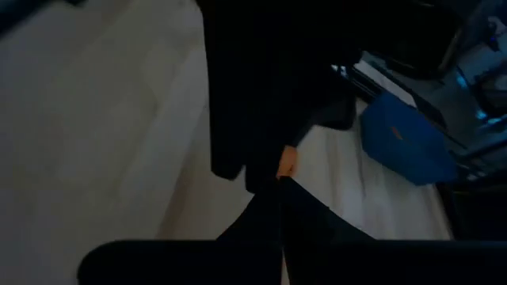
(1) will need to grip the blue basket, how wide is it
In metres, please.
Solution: roughly 0.199 meters
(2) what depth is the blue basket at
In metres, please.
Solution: roughly 0.441 meters
